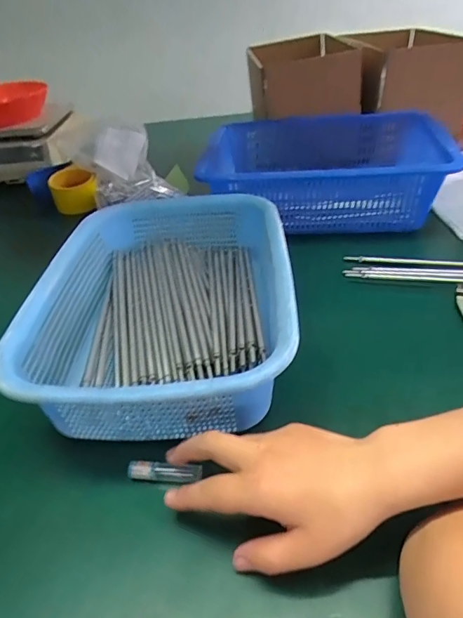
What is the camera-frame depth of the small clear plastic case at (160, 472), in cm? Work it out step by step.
Opposite edges: (127, 470), (202, 476)
Actual size across the view ≈ 5.9 cm
Size in pixels = √((202 - 127)² + (476 - 470)²) = 75 px
Focal length ≈ 430 px
Distance from the camera = focal length · actual size / size in pixels = 430 · 5.9 / 75 = 33.8 cm
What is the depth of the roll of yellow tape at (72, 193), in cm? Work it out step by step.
Opposite edges: (72, 164), (72, 215)
Actual size across the view ≈ 9.0 cm
Size in pixels = 215 - 164 = 51 px
Distance from the camera = focal length · actual size / size in pixels = 430 · 9.0 / 51 = 75.9 cm
